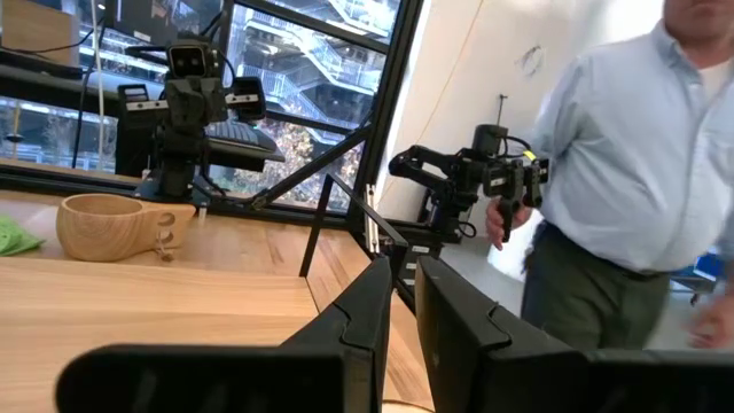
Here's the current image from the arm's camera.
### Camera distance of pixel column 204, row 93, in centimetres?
49.0 cm.

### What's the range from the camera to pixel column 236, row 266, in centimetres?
52.0 cm.

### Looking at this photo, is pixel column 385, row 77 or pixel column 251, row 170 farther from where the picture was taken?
Pixel column 251, row 170.

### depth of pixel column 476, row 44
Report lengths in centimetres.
334.9 cm.

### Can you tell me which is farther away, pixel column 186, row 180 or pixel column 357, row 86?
Pixel column 357, row 86.

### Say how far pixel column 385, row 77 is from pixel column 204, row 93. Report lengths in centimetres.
40.9 cm.

